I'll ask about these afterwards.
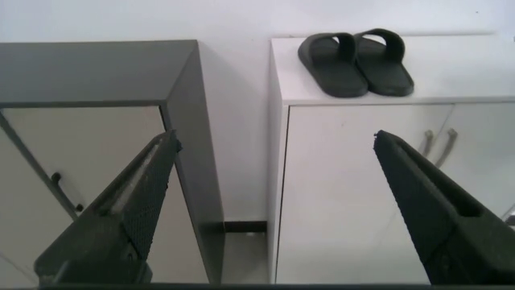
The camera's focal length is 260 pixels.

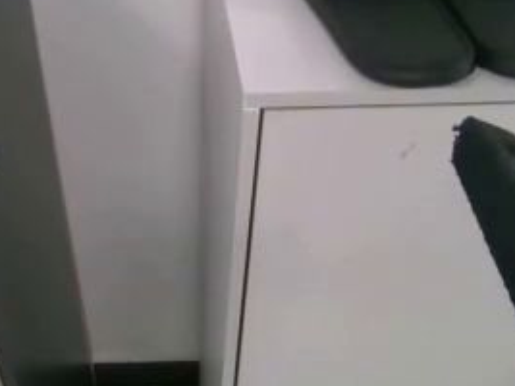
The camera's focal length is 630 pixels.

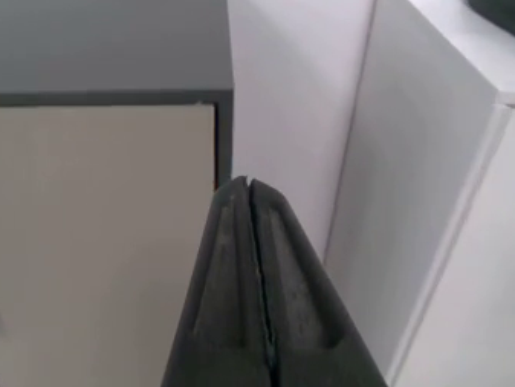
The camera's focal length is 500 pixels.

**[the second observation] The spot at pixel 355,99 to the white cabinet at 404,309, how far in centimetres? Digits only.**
17.2

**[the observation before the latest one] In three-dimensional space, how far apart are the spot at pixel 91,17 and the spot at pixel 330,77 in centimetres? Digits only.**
27.6

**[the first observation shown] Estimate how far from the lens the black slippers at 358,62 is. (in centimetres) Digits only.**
36.4

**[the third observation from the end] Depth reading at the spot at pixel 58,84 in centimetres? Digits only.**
34.0

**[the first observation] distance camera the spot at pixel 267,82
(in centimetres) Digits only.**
54.9

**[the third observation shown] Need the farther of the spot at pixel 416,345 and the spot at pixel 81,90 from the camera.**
spot at pixel 416,345

